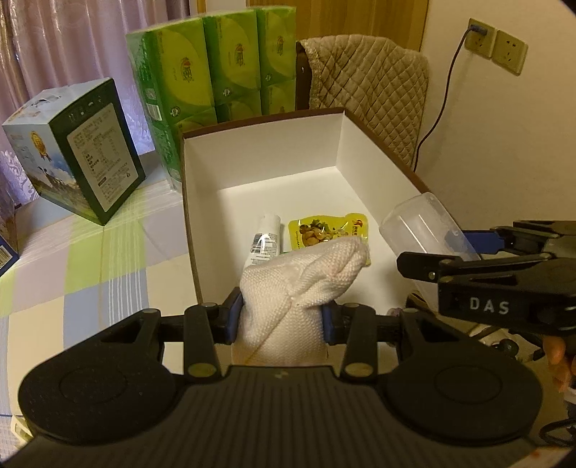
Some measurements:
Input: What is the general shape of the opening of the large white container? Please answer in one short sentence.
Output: The opening of the container is roughly rectangular.
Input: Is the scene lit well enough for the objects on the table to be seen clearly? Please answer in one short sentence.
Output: Yes, the scene is lit well enough for the objects to be seen clearly.
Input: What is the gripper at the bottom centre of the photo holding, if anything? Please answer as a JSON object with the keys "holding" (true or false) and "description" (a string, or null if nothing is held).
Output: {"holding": true, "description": "a crinkled, shiny, gold-coloured plastic packet"}
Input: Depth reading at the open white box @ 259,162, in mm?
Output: 403
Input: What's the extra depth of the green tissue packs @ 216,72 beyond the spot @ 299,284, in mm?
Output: 197
